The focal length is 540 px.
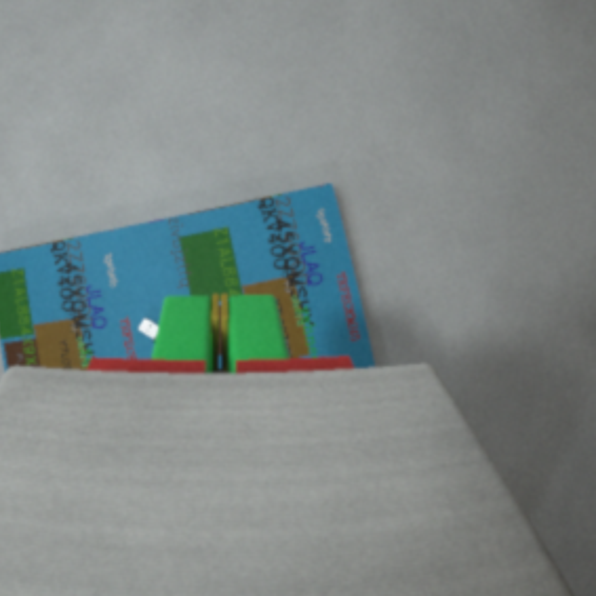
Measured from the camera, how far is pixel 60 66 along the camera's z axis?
357 millimetres

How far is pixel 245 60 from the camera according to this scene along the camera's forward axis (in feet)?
1.214

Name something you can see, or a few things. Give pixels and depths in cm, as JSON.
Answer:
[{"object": "book", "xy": [190, 253], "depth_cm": 34.4}]

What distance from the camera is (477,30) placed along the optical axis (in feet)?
1.274

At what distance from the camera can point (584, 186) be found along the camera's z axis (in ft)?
1.282
